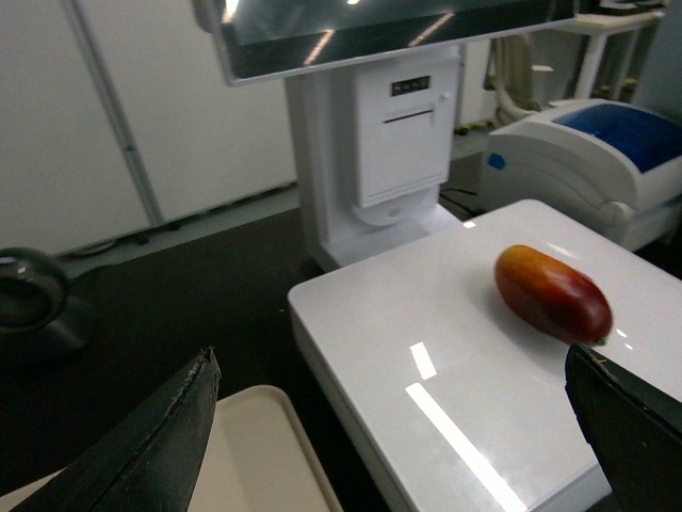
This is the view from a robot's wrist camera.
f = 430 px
Operator: How much do I need to move up or down, in my own frame, to center the gripper on the beige tray?
Robot: Should be 11.1 in down.
